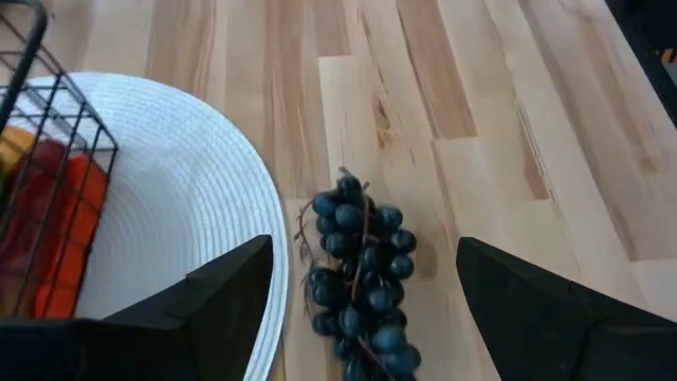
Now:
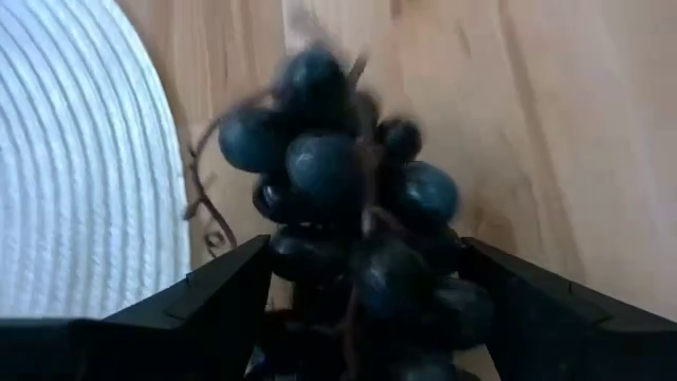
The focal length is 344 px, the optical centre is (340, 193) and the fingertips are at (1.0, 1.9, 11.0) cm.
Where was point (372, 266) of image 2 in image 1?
[367, 252]
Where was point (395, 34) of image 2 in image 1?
[381, 156]
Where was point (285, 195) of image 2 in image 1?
[333, 225]
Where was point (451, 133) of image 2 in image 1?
[405, 201]
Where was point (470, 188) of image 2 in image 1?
[415, 229]
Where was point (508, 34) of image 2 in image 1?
[436, 156]
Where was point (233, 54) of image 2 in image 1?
[304, 168]
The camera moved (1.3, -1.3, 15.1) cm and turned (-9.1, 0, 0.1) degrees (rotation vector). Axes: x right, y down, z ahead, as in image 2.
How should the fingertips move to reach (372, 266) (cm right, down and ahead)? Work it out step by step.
Match in image 1: (367, 252)
Lens distortion: small
With the camera's turn undone = (367, 252) rotated by (9.1, 0, -0.1) degrees = (367, 197)
Shift in y = 197 - 266 = -69 px
Pixels from centre = 197 - 193 = 4 px
Depth = (focal length * move down - pixels from centre * move ahead) / shift = (344 * (-1.3) - 4 * 15.1) / (-69) = (-447.2 - 60.4) / (-69) = -507.6 / (-69) = 7.4 cm
Right of the camera = (x - centre x) * depth / focal length = (372 - 340) * 7.4 / 344 = 0.7 cm
Down from the camera = (y - centre y) * depth / focal length = (266 - 193) * 7.4 / 344 = 1.6 cm
Offset = (right, down, depth) - fingertips = (0.7, 1.6, 7.4) - (1.0, 1.9, 11.0) = (-0.3, -0.3, -3.6) cm
Would the fingertips close on that exact spot? maybe
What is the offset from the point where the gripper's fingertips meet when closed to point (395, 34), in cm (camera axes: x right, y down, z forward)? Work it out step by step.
Match in image 1: (381, 156)
Lens distortion: small
With the camera's turn undone = (381, 156) rotated by (9.1, 0, -0.1) degrees = (382, 99)
Shift in y = 99 - 34 = 65 px
Pixels from centre = 99 - 193 = -94 px
Depth = (focal length * move down - pixels from centre * move ahead) / shift = (344 * (-1.3) - (-94) * 15.1) / 65 = (-447.2 - (-1419.4)) / 65 = 972.2 / 65 = 15.0 cm
Right of the camera = (x - centre x) * depth / focal length = (395 - 340) * 15.0 / 344 = 2.4 cm
Down from the camera = (y - centre y) * depth / focal length = (34 - 193) * 15.0 / 344 = -6.9 cm
Offset = (right, down, depth) - fingertips = (2.4, -6.9, 15.0) - (1.0, 1.9, 11.0) = (1.4, -8.8, 4.0) cm
Would the fingertips close on that exact spot? no
